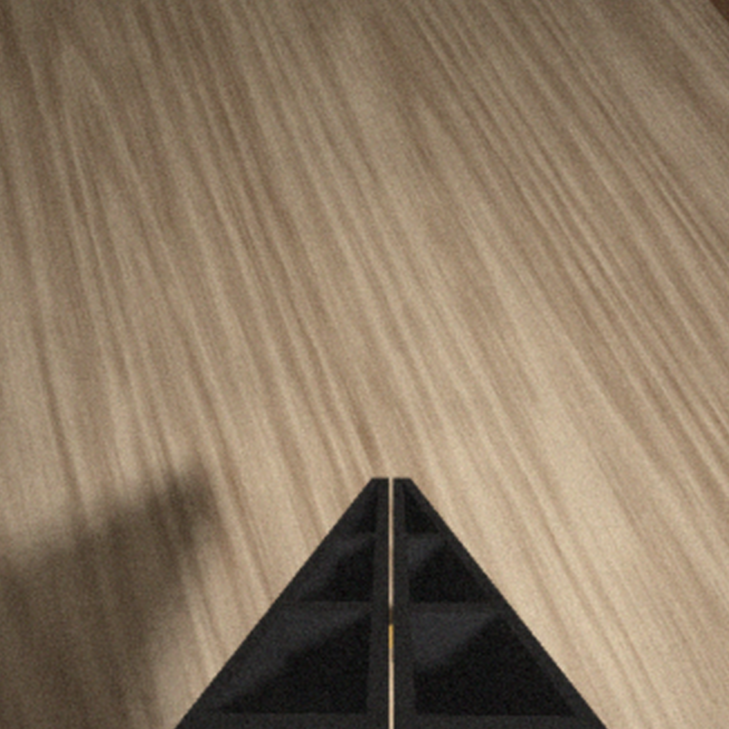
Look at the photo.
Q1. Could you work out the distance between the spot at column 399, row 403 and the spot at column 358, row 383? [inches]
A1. 1.0 inches

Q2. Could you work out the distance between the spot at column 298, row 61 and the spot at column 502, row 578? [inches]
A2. 15.5 inches

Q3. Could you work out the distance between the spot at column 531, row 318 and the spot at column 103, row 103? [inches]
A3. 12.9 inches

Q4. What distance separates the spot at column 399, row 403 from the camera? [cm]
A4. 36.9 centimetres

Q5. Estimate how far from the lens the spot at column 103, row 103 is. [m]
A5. 0.460 metres

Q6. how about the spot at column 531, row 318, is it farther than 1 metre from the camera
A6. No

